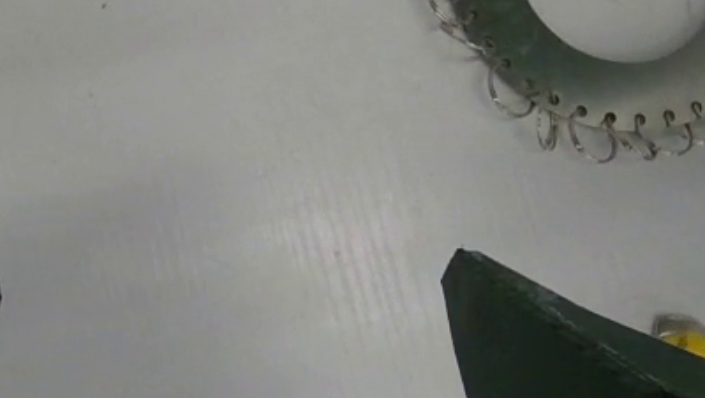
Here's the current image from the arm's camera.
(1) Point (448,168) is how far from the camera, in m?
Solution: 0.302 m.
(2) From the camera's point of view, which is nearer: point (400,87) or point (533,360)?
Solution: Point (533,360).
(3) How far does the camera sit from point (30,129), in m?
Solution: 0.277 m.
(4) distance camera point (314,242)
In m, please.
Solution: 0.291 m.
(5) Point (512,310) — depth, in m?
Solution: 0.122 m.
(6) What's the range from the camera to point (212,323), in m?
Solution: 0.282 m.
